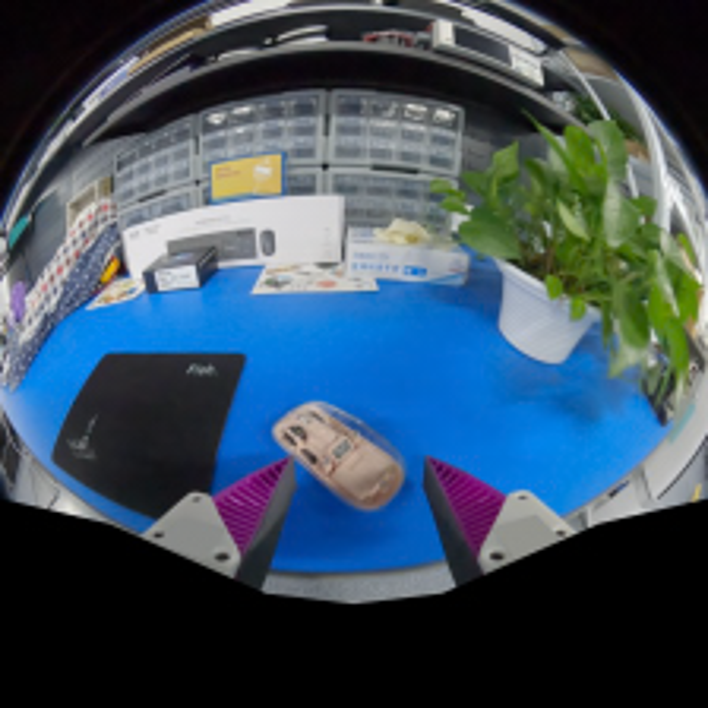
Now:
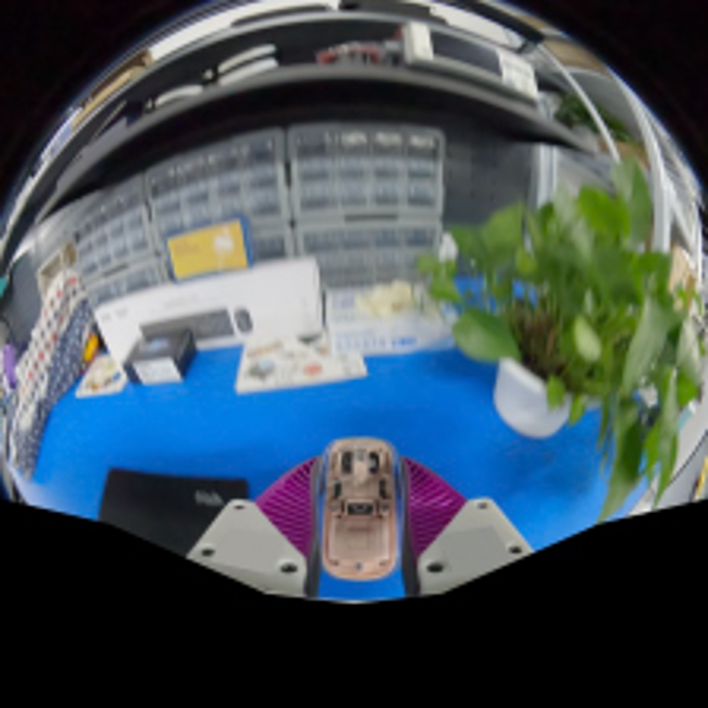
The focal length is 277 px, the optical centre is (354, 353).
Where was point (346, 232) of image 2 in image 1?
[371, 178]
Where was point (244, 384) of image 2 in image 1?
[260, 290]
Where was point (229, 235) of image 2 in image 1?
[269, 164]
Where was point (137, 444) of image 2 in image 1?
[141, 333]
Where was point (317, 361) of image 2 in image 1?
[332, 279]
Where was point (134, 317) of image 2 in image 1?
[163, 234]
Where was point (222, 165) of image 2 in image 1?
[270, 113]
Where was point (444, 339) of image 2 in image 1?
[452, 275]
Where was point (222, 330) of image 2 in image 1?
[246, 252]
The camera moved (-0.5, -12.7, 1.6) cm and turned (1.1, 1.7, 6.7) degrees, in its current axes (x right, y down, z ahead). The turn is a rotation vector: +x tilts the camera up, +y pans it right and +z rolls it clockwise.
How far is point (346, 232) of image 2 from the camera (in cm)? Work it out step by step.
Match in image 1: (371, 178)
Lens distortion: too large to triangulate
Depth ~ 48.2 cm
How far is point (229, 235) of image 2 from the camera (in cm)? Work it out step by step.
Match in image 1: (269, 164)
Lens distortion: too large to triangulate
Depth ~ 38.7 cm
